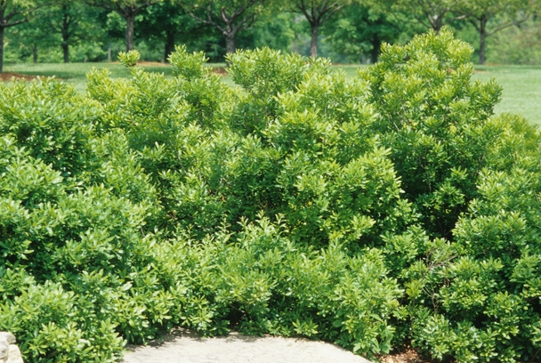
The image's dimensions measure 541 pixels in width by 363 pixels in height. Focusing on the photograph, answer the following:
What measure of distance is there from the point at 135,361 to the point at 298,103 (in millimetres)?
3177

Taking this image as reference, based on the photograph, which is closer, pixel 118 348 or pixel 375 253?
pixel 118 348

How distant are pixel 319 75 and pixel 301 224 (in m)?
1.78

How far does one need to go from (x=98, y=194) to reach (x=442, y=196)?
3.69 metres

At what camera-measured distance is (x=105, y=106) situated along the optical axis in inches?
319

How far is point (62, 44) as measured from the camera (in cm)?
5063

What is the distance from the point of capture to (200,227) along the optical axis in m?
7.31

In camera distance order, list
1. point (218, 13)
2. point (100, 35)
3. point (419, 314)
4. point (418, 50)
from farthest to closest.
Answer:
point (100, 35)
point (218, 13)
point (418, 50)
point (419, 314)

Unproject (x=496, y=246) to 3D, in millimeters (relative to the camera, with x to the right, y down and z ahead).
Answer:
(2269, 658, 6983)

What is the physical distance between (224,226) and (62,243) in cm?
186

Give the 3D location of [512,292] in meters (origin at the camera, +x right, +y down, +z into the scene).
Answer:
(2.43, 1.12, 6.99)

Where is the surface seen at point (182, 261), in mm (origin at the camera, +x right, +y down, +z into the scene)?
(-841, 765, 6703)

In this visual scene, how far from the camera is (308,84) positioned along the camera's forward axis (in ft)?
24.8

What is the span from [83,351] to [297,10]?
117 ft

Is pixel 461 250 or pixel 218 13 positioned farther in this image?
pixel 218 13

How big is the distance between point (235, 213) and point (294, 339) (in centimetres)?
150

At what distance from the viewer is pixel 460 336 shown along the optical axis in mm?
6728

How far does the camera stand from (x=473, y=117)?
25.4 feet

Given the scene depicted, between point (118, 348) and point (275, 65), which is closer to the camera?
point (118, 348)

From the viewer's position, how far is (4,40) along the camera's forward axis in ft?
177

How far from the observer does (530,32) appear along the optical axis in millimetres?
56549

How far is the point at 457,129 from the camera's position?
7780 mm

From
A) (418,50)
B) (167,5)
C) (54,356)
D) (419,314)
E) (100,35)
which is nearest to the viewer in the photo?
(54,356)
